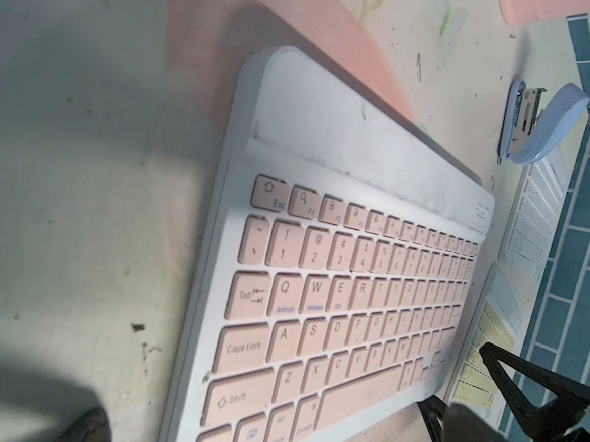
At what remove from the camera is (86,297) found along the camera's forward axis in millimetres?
82

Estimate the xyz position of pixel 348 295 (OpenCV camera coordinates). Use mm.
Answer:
(23, 31, 151)

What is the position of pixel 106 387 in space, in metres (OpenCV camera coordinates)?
(-0.052, 0.043, 0.091)

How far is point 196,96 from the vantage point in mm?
92

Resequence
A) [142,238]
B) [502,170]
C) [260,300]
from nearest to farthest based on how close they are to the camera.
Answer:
[142,238]
[260,300]
[502,170]

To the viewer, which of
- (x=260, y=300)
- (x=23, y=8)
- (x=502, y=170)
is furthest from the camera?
(x=502, y=170)

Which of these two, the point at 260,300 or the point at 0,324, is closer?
the point at 0,324

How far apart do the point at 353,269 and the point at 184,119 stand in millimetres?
92

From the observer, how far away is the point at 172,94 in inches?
3.41

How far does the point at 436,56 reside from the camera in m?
0.182

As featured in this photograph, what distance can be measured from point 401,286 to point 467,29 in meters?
0.146

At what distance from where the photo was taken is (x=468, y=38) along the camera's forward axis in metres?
0.206

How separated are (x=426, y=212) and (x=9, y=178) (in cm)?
17.9

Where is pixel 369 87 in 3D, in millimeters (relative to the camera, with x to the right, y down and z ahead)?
(32, -53, 147)

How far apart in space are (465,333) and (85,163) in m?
0.359

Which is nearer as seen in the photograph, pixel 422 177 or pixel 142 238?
pixel 142 238

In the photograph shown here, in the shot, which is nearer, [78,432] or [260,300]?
[78,432]

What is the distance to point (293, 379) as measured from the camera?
5.31 inches

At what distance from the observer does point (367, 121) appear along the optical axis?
5.30 inches

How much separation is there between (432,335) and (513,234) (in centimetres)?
19.9

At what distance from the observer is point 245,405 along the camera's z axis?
0.119 m

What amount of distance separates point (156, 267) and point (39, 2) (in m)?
0.062

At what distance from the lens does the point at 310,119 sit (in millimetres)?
112
